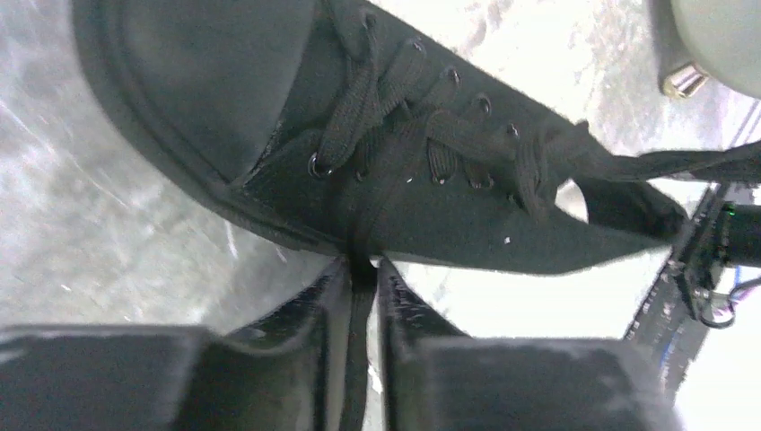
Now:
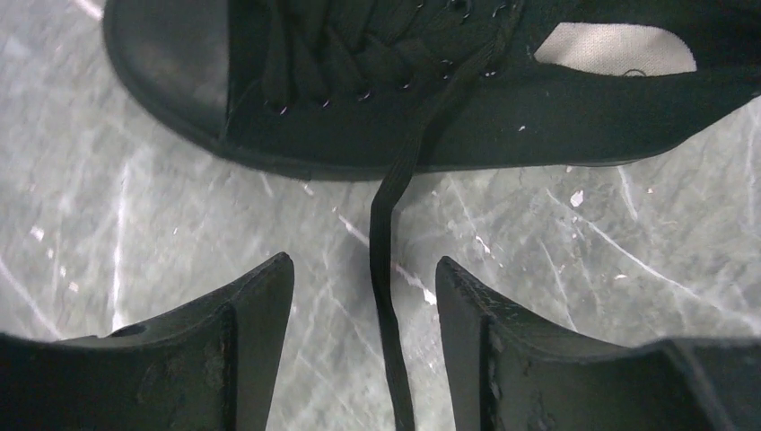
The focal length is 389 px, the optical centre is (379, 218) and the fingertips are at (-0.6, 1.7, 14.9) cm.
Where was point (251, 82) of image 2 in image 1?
[307, 130]
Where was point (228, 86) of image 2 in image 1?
[274, 126]
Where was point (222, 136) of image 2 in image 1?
[239, 182]
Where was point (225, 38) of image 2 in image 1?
[291, 74]
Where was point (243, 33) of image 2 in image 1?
[310, 76]
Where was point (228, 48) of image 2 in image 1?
[291, 85]
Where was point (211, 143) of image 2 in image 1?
[211, 184]
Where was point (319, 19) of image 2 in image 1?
[402, 94]
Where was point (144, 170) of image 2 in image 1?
[32, 180]
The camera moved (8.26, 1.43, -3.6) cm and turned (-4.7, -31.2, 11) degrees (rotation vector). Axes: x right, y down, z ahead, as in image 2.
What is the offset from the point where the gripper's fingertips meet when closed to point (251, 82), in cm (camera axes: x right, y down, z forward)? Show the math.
Same point in image 1: (307, 130)
Lens distortion: small
Without the rotation = (307, 130) rotated by (4.7, 31.2, -11) degrees = (505, 86)
Shift in x = 505 - 251 = 254 px
Pixels from centre = 505 - 379 = 126 px
Depth = (focal length * move right - pixels from centre * move ahead) / shift = (389 * 8.26 - 126 * (-3.6)) / 254 = (3213.14 - (-453.6)) / 254 = 3666.74 / 254 = 14.4 cm
Right of the camera = (x - centre x) * depth / focal length = (251 - 379) * 14.4 / 389 = -4.7 cm
Down from the camera = (y - centre y) * depth / focal length = (82 - 218) * 14.4 / 389 = -5.0 cm
Offset = (right, down, depth) - fingertips = (-4.7, -5.0, 14.4) - (-0.6, 1.7, 14.9) = (-4.1, -6.7, -0.5) cm
Would the fingertips close on that exact spot? no
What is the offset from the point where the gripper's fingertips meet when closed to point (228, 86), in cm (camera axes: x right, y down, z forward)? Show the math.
Same point in image 1: (274, 126)
Lens distortion: small
Without the rotation = (274, 126) rotated by (4.7, 31.2, -11) degrees = (471, 93)
Shift in x = 471 - 228 = 243 px
Pixels from centre = 471 - 379 = 92 px
Depth = (focal length * move right - pixels from centre * move ahead) / shift = (389 * 8.26 - 92 * (-3.6)) / 243 = (3213.14 - (-331.2)) / 243 = 3544.34 / 243 = 14.6 cm
Right of the camera = (x - centre x) * depth / focal length = (228 - 379) * 14.6 / 389 = -5.7 cm
Down from the camera = (y - centre y) * depth / focal length = (86 - 218) * 14.6 / 389 = -5.0 cm
Offset = (right, down, depth) - fingertips = (-5.7, -5.0, 14.6) - (-0.6, 1.7, 14.9) = (-5.1, -6.7, -0.3) cm
Would the fingertips close on that exact spot? no
